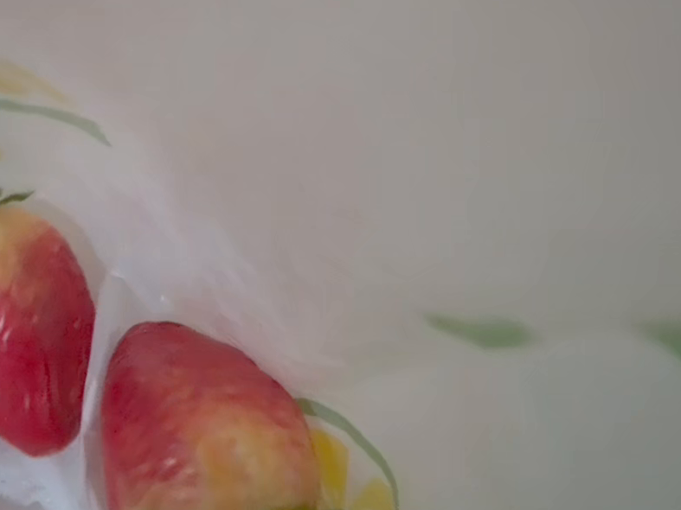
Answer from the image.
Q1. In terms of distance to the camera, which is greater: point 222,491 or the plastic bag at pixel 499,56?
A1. The more distant is the plastic bag at pixel 499,56.

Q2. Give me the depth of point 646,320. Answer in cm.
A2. I'd estimate 24.8 cm.

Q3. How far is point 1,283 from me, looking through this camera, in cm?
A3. Maybe 14.1 cm.

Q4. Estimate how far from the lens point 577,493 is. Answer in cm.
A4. I'd estimate 20.9 cm.

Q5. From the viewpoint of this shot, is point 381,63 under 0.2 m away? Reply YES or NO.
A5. NO

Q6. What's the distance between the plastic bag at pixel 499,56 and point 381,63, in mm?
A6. approx 54 mm

